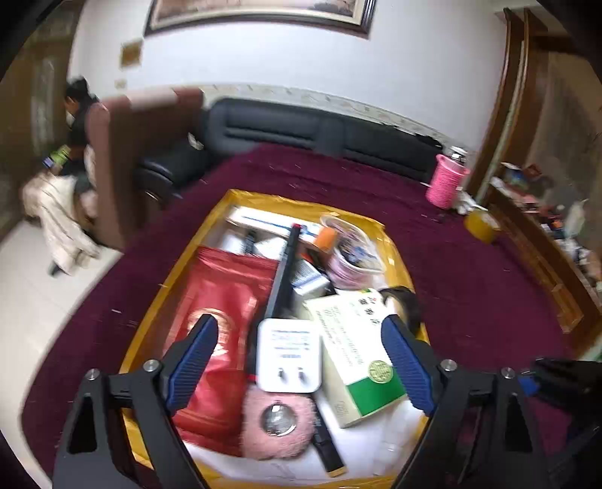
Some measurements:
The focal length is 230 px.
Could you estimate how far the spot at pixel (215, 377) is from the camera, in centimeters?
13.4 cm
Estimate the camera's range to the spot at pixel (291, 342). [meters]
0.143 m
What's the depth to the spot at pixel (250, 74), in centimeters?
132.9 cm
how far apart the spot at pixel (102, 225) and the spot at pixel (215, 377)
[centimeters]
150.8 cm
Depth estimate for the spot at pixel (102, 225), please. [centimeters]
104.2 cm
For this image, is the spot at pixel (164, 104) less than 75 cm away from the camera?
No
